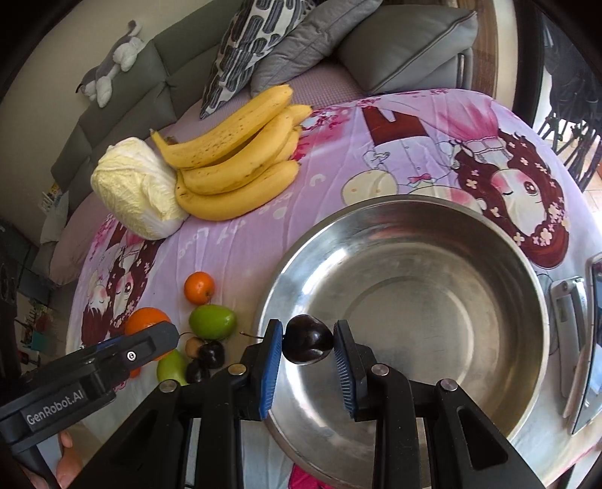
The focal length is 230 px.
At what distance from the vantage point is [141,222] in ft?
0.812

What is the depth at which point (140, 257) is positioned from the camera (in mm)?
326

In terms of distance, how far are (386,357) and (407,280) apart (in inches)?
2.56

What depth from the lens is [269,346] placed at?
0.093 m

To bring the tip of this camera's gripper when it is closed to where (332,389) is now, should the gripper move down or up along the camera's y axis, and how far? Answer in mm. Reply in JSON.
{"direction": "down", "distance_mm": 61}

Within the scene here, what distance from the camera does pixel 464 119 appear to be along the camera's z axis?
0.223 meters

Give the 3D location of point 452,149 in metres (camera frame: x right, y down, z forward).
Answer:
(0.177, -0.139, 0.211)

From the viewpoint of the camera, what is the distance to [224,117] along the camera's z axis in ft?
1.431

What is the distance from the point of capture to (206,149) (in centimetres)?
22.2

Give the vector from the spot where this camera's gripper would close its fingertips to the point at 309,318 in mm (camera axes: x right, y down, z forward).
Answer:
(1, -8, -6)

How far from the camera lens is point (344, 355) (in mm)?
89

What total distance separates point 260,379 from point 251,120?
25.0 centimetres

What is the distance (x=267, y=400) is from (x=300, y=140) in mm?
333

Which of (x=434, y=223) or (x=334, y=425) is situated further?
(x=434, y=223)

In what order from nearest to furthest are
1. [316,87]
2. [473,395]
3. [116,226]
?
1. [473,395]
2. [316,87]
3. [116,226]

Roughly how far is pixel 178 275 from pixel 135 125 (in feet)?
3.616

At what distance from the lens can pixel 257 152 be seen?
9.19 inches

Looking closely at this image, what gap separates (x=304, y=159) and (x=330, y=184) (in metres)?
0.069

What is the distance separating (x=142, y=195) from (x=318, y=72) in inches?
18.19

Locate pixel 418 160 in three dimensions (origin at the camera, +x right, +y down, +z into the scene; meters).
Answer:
(0.129, -0.120, 0.221)

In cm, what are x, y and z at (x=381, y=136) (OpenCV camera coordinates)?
(9.9, -16.8, 25.6)

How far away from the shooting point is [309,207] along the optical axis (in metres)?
0.236

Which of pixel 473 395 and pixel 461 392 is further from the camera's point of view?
pixel 473 395

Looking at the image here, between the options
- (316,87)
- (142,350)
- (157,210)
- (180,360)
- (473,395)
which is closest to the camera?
(142,350)

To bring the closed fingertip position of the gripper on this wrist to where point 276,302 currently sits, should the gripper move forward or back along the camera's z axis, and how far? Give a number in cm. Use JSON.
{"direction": "forward", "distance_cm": 5.3}

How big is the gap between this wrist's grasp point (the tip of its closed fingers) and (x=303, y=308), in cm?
6.4
